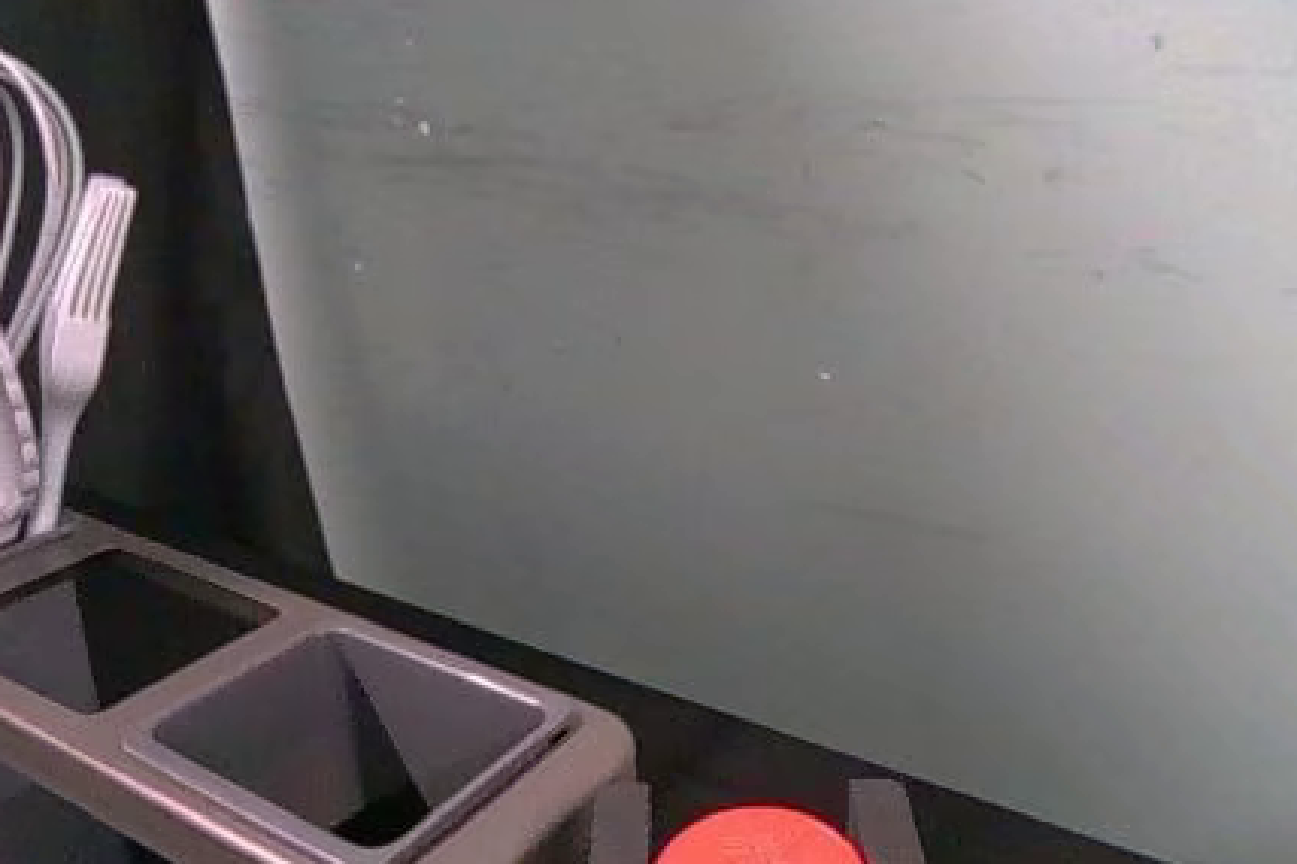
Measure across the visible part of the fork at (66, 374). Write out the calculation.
Real size ≈ 8.6 cm
Edges: (34, 532), (107, 176)
Apparent size = √((107 - 34)² + (532 - 176)²) = 363 px
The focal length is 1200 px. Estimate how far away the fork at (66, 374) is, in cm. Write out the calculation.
Depth = focal length · real size / apparent size = 1200 · 8.6 / 363 = 28.4 cm
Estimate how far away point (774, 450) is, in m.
0.79
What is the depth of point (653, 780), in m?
0.45
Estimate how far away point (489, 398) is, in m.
0.92
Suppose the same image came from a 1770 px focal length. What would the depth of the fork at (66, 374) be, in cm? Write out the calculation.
Depth = focal length · real size / apparent size = 1770 · 8.6 / 363 = 41.9 cm
